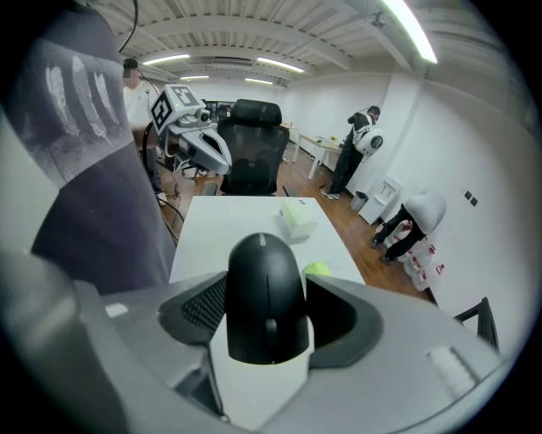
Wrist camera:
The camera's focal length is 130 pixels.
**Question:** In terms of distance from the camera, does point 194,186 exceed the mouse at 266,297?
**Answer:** Yes.

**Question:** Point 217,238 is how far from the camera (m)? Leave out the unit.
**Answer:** 0.40

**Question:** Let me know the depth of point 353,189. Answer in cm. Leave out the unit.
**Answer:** 212

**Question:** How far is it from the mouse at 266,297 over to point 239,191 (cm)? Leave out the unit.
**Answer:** 100

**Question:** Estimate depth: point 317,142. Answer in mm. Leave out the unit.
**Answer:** 2010

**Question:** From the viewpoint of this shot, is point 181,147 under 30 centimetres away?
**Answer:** Yes.

